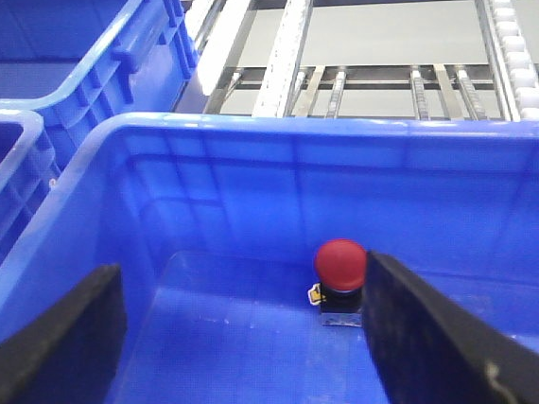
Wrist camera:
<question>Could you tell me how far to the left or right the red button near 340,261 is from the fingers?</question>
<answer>Right by 70 mm.</answer>
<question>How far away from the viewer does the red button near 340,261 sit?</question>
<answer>312 mm.</answer>
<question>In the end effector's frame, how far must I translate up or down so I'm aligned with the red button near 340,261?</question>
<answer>Down by 98 mm.</answer>
